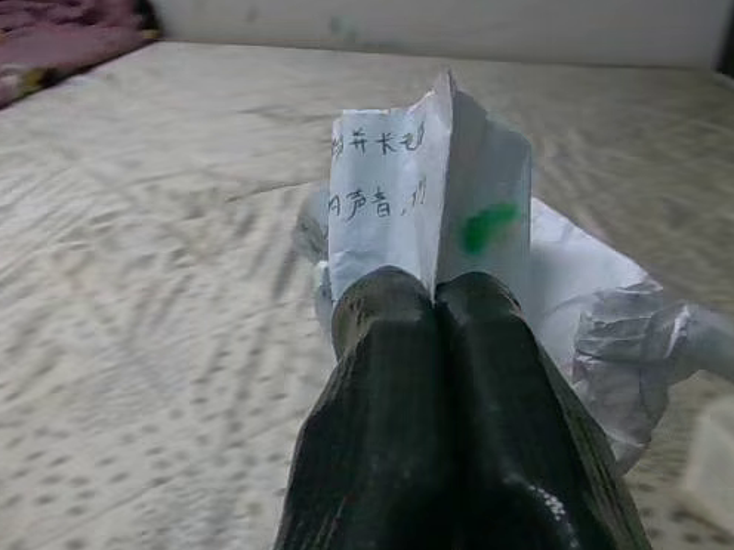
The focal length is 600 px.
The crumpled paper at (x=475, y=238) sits 4.6 inches from the camera.
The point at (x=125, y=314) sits 16.8 inches from the camera.
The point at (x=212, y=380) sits 14.4 inches from the camera.
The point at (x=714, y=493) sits 11.5 inches from the camera.
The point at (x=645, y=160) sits 30.4 inches from the camera.
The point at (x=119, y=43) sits 47.6 inches from the camera.
